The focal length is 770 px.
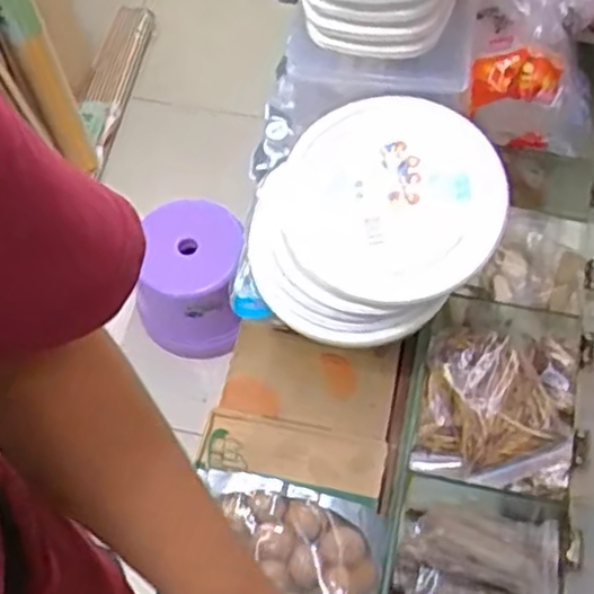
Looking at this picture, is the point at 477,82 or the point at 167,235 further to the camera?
the point at 167,235

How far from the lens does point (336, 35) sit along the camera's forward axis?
0.763 metres

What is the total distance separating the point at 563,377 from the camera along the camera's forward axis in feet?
2.507

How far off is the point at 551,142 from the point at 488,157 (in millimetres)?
149

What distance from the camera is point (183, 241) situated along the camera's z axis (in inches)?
53.84

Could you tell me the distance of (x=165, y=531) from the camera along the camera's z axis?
415mm

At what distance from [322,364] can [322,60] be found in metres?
0.323

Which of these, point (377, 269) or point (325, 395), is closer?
point (377, 269)

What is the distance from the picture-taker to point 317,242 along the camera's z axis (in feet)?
2.447

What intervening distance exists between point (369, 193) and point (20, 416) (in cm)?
43.8

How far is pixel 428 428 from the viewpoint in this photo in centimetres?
78.2

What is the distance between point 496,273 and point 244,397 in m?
0.320

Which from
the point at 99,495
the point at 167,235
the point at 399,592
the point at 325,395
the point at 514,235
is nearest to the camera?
the point at 99,495

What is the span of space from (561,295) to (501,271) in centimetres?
7.6

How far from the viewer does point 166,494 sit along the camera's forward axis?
416 millimetres

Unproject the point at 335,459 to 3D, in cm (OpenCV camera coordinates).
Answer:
(3.8, 16.1, 75.7)

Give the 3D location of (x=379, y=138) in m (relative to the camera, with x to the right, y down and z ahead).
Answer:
(0.080, -0.154, 0.755)

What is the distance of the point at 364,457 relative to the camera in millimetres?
755

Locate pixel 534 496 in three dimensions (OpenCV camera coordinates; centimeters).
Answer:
(22.6, 18.9, 72.2)

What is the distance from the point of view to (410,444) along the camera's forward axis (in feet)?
2.600

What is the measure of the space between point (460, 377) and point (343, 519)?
7.59 inches

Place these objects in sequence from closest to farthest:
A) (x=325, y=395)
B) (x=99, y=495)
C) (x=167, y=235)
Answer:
(x=99, y=495)
(x=325, y=395)
(x=167, y=235)

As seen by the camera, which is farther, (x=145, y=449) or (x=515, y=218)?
(x=515, y=218)
